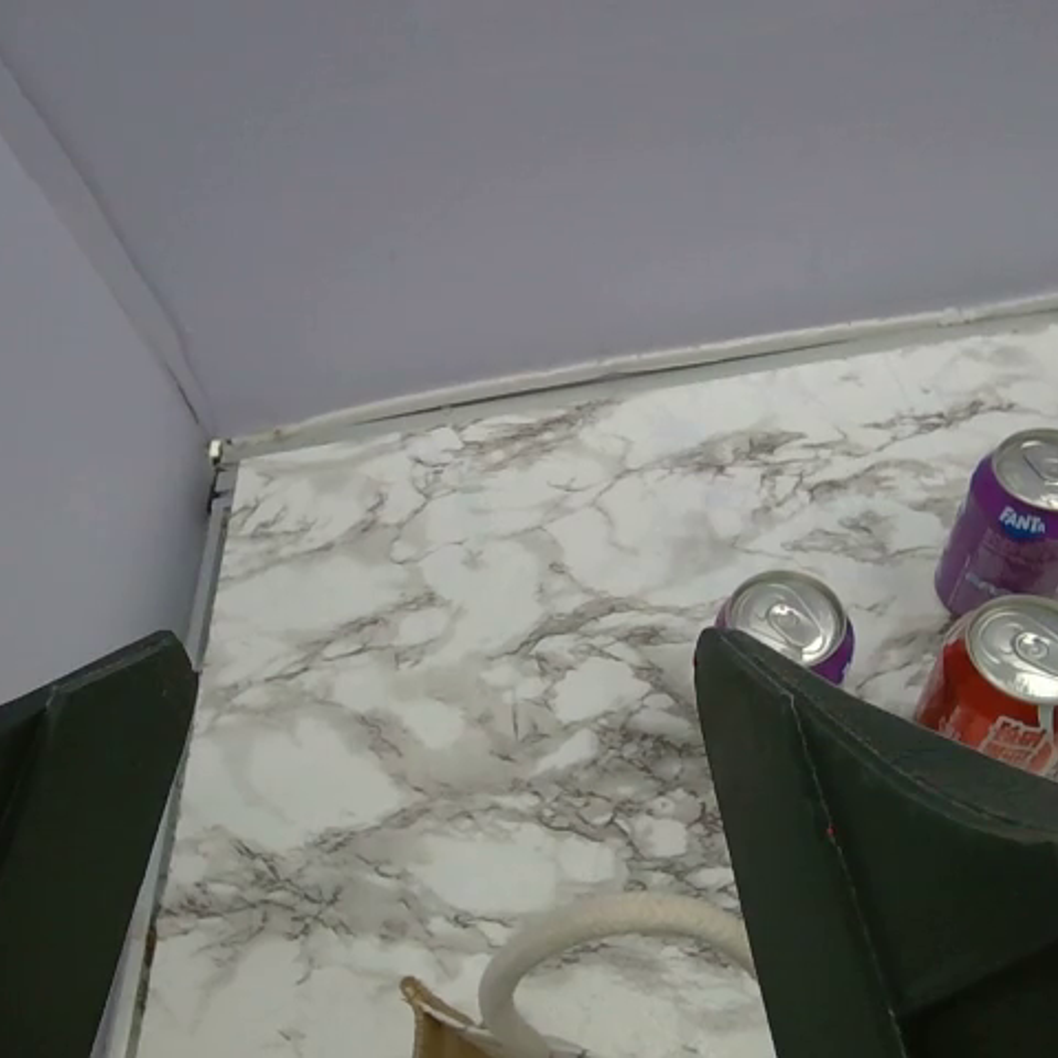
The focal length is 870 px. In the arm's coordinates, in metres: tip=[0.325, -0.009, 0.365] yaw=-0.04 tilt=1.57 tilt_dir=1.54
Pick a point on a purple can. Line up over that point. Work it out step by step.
Purple can: pixel (1041, 501)
Spot straight below the gripper: (604, 1034)
Offset right in the picture ≈ 0.241 m
Offset up in the picture ≈ 0.198 m
Picture right, in the arm's axes = (cos(yaw), sin(yaw)) = (cos(-0.04), sin(-0.04)) = (0.999, -0.040)
Picture up, in the arm's axes = (-sin(yaw), cos(yaw)) = (0.040, 0.999)
Move = offset right × picture right + offset up × picture up = 0.241 × (0.999, -0.040) + 0.198 × (0.040, 0.999) = (0.249, 0.188) m
New position = tip + move = (0.325, -0.009) + (0.249, 0.188) = (0.574, 0.179) m
Length of the move = √(0.249² + 0.188²) = 0.312 m
Already lined up (within 0.02 m)? 0.312 ≥ 0.02, so no
